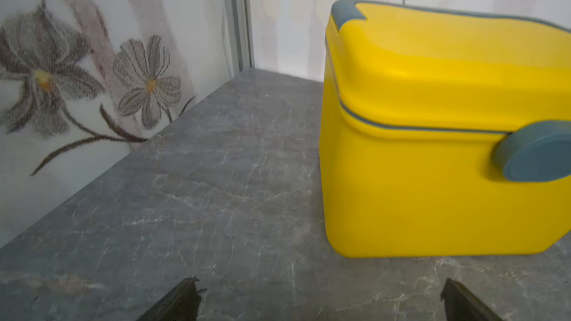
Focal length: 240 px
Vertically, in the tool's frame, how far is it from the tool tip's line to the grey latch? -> up by 4 cm
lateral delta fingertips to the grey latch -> right by 11 cm
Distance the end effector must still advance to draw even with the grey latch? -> 4 cm
